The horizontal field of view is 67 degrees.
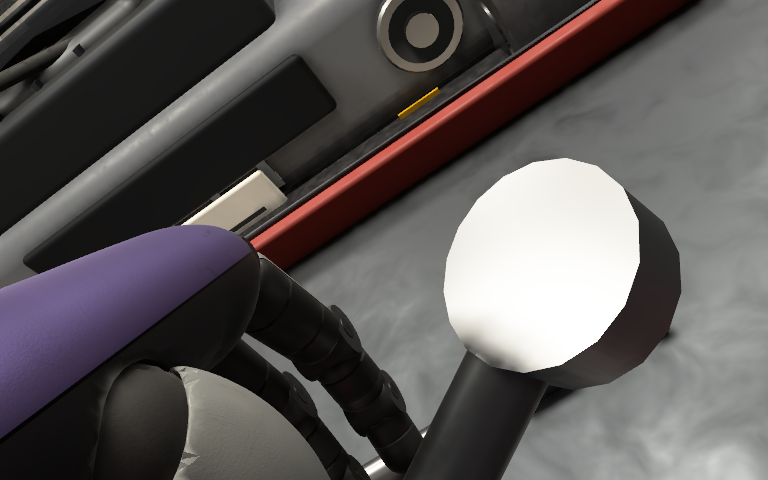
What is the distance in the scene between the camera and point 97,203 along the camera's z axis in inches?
86.96

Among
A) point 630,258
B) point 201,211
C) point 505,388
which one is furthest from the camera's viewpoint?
point 201,211

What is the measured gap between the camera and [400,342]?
60.4 cm

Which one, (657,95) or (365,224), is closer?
(657,95)

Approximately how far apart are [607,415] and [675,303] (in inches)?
9.77

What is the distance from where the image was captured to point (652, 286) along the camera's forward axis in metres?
0.205

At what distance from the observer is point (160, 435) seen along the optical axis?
115 mm

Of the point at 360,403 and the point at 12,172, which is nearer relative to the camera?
the point at 360,403

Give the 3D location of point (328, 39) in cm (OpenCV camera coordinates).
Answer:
(-19.8, -71.5, 205.3)

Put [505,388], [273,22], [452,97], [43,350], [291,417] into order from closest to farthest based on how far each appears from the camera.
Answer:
[43,350] < [505,388] < [291,417] < [452,97] < [273,22]

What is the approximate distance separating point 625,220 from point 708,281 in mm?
307

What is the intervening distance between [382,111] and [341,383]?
2.067 m

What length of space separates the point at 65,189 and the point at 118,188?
0.254 meters

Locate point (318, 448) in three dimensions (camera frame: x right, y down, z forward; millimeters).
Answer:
(-31, 98, 271)

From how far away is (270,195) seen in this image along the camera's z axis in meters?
2.274

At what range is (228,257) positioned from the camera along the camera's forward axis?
0.608 feet

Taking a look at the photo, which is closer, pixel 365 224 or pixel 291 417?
pixel 291 417

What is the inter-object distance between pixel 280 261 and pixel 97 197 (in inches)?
68.70

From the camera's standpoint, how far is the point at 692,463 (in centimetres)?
38.2

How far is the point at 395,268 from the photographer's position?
2.259 ft

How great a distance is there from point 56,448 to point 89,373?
0.055ft

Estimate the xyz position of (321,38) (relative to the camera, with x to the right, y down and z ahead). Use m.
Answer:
(-0.222, -0.717, 2.048)

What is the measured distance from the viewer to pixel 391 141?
788 millimetres
